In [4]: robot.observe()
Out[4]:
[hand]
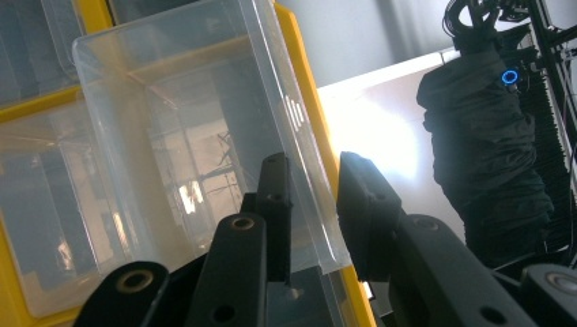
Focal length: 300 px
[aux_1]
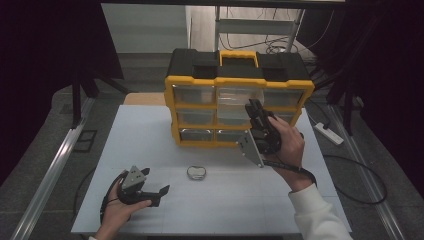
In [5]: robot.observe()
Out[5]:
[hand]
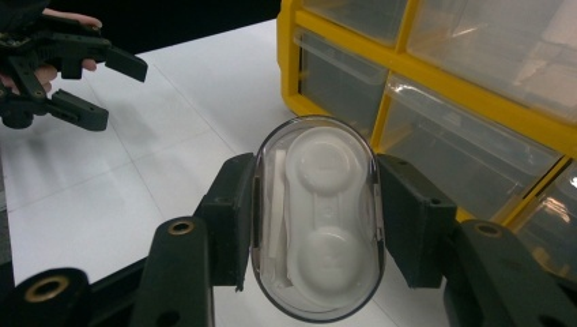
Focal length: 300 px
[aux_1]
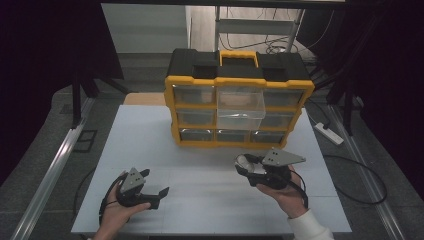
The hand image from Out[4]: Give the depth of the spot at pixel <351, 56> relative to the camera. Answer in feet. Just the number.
5.4
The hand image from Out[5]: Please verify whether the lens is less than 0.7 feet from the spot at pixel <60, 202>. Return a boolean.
false
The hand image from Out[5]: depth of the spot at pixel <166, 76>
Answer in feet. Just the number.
1.4
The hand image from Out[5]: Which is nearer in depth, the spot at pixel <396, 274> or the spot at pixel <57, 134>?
spot at pixel <396, 274>
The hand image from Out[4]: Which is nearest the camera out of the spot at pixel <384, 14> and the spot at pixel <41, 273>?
spot at pixel <41, 273>
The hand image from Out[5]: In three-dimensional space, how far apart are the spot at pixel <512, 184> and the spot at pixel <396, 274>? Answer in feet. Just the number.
0.3
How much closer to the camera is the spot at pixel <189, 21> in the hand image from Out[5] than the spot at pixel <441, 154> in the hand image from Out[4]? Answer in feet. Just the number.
1.1
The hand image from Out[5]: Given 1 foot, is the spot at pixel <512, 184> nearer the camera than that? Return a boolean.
true
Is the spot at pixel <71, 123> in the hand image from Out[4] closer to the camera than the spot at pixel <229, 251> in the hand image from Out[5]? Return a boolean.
false
